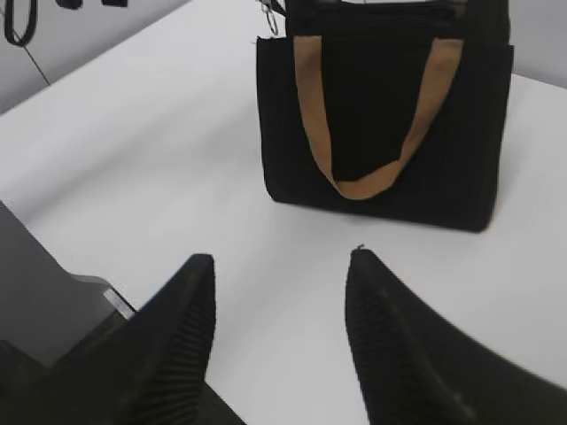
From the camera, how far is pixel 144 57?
786 millimetres

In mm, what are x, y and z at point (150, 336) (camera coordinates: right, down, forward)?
(-24, 25, 78)

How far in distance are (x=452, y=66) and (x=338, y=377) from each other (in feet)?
0.853

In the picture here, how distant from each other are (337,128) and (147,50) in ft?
1.756

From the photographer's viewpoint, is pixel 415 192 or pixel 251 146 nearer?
pixel 415 192

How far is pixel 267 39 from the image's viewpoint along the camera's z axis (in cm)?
40.6

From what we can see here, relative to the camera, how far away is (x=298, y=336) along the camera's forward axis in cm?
37.2

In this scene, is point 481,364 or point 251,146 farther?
point 251,146

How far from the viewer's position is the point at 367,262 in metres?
0.109

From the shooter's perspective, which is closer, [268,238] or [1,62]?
[268,238]

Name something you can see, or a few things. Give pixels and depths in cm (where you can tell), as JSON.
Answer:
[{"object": "grey block", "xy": [44, 293]}, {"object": "bag", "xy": [381, 116], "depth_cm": 38.6}]

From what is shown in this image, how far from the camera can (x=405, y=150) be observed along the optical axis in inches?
15.00

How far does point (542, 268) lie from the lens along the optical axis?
35.6cm

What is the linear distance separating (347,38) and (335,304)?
0.234 metres

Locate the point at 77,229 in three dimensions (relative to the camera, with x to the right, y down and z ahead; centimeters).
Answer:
(-25.2, 4.0, 52.9)

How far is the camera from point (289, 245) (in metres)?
0.440

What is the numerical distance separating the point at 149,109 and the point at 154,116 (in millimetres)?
25

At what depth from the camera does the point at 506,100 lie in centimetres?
34.4
